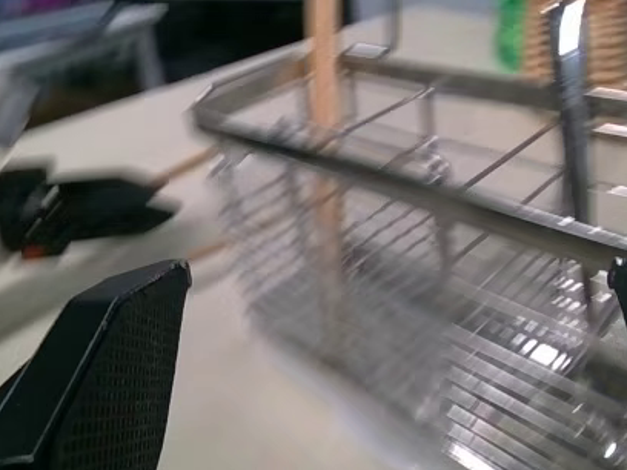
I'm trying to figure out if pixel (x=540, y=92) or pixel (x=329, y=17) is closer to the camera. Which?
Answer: pixel (x=540, y=92)
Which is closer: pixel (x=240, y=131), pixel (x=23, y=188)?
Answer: pixel (x=240, y=131)
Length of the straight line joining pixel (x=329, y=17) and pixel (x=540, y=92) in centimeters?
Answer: 11.5
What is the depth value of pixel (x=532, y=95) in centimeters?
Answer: 21.5
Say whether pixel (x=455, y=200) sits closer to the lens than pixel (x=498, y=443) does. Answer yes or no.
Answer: Yes.
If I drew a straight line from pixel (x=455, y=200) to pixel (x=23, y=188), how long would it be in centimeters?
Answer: 30.4
